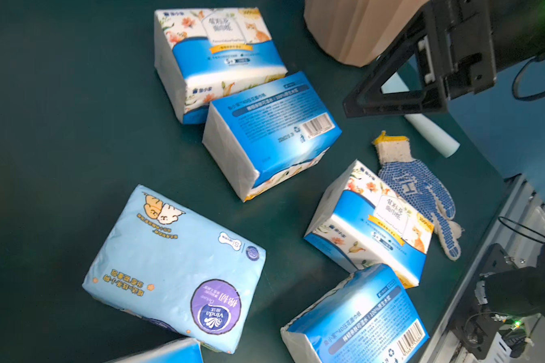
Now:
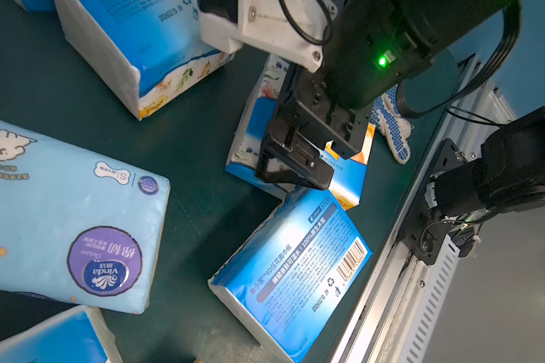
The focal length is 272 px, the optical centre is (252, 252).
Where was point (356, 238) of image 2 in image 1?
[416, 320]
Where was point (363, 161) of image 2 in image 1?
[423, 250]
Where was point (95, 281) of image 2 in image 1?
[206, 320]
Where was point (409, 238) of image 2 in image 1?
[459, 329]
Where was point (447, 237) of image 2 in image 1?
[498, 335]
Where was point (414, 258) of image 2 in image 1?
[464, 349]
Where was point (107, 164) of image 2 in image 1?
[227, 234]
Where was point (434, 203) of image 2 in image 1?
[484, 300]
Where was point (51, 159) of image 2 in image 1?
[192, 226]
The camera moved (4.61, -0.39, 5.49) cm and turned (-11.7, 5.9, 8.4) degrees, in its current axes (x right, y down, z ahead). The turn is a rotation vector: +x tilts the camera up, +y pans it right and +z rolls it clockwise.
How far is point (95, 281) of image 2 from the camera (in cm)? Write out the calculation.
Match in image 1: (206, 320)
Lens distortion: small
With the camera's turn undone = (206, 320) rotated by (11.7, -5.9, -8.4) degrees = (185, 272)
Disparity in x = 185 - 95 = 90 px
Pixels from centre = 185 - 252 = -67 px
Depth = (focal length · move right - pixels from centre · move ahead) / disparity = (272 · 4.61 - (-67) · 5.49) / 90 = (1253.92 - (-367.83)) / 90 = 1621.75 / 90 = 18.0 cm
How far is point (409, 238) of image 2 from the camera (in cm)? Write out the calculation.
Match in image 1: (459, 329)
Lens distortion: small, but non-square pixels can throw off triangulation
Depth ≈ 37.5 cm
